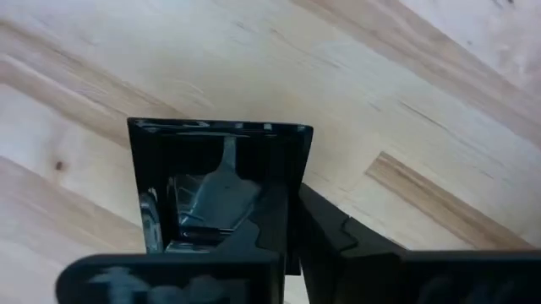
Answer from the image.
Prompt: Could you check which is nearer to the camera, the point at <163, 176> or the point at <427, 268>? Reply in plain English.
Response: Between the point at <163, 176> and the point at <427, 268>, the one that comes first in depth is the point at <427, 268>.

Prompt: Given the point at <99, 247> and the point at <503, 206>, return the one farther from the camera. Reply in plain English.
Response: Looking at the point at <99, 247> and the point at <503, 206>, the one further back is the point at <99, 247>.

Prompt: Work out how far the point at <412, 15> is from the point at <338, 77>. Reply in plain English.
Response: Between the point at <412, 15> and the point at <338, 77>, the distance is 3.0 centimetres.

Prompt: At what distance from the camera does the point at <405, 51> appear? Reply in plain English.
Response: The estimated depth of the point at <405, 51> from the camera is 9.3 centimetres.

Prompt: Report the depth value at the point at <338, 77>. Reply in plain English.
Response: In camera coordinates, the point at <338, 77> has a depth of 9.7 centimetres.

